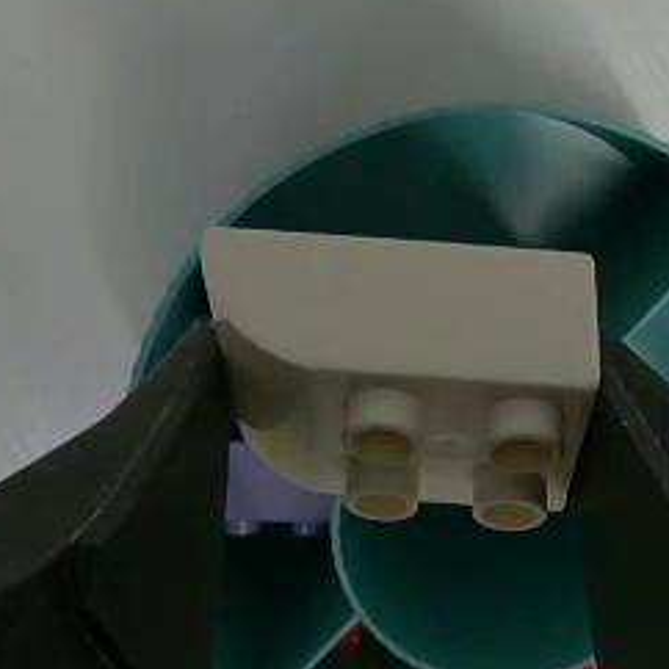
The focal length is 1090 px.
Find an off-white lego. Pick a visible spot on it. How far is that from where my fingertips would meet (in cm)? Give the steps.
Where the fingertips would meet: pixel (406, 357), depth: about 14.9 cm
Off-white lego: pixel (402, 371), depth: about 12.3 cm
Ahead = object depth - fingertip depth = 12.3 - 14.9 = -2.6 cm
Right of the fingertips: about 0.0 cm
Down from the fingertips: about -0.2 cm
Straight-line distance = sqrt(ahead^2 + right^2 + down^2) = sqrt((-2.6)^2 + 0.0^2 + (-0.2)^2) = 2.6 cm
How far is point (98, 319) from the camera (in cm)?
30.4
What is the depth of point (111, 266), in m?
0.30
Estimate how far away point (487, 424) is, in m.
0.13
